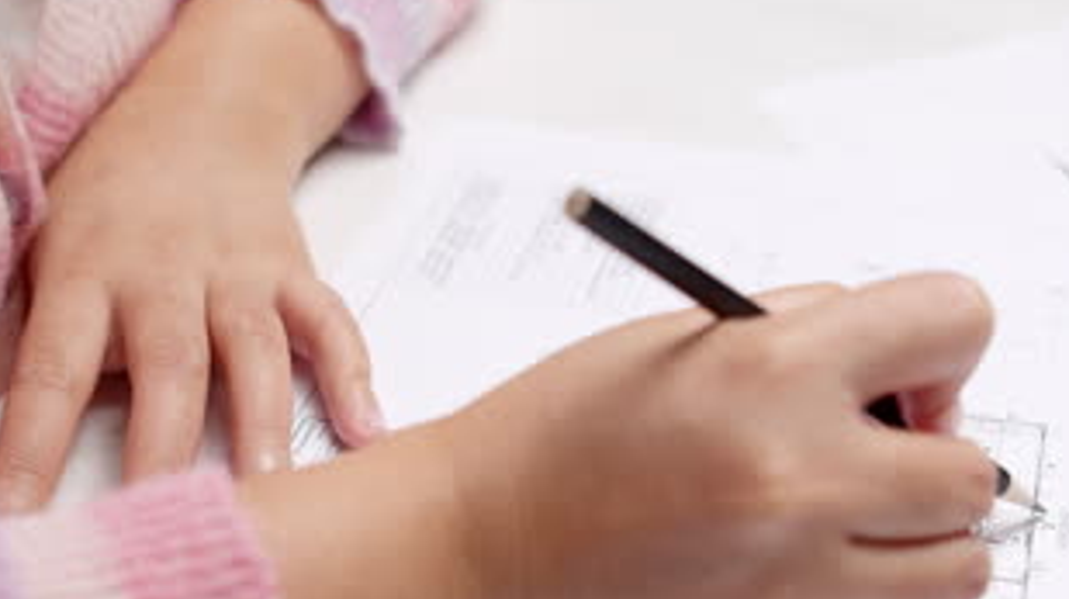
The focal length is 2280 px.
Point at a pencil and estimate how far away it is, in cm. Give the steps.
Pixel: (724, 299)
Edges: (569, 199), (1039, 510)
Size in the image = √((1039 − 569)² + (510 − 199)²) = 564 px
Actual size ≈ 12.5 cm
Depth = focal length × actual size ÷ size in the image = 2280 × 12.5 ÷ 564 = 50.5 cm
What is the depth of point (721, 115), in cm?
73.0
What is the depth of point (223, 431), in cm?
60.0
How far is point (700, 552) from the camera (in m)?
0.51
